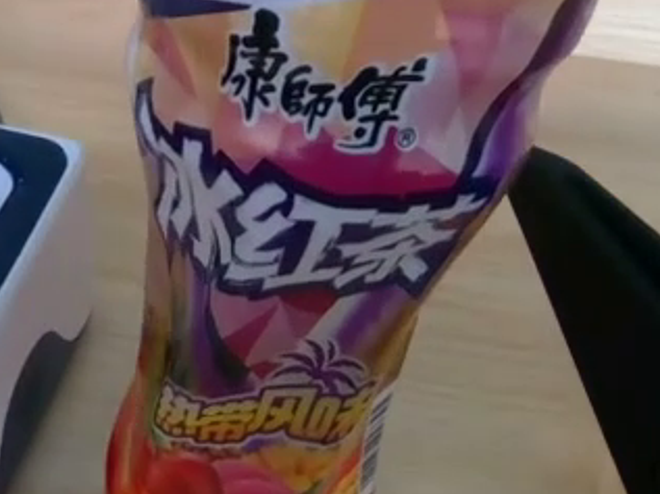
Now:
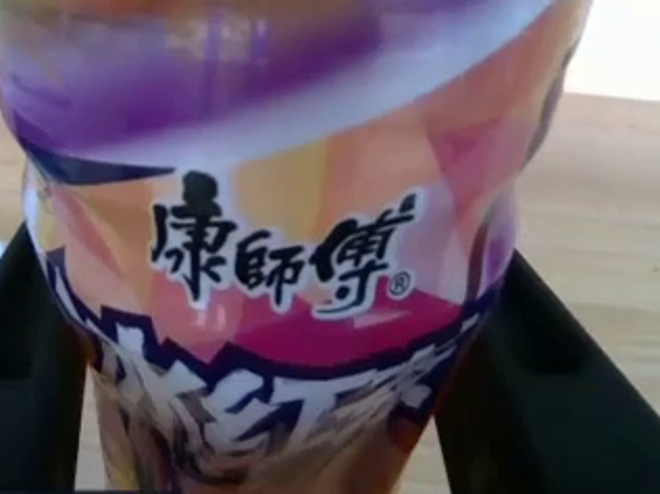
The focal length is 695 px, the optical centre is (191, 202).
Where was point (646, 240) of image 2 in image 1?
[659, 193]
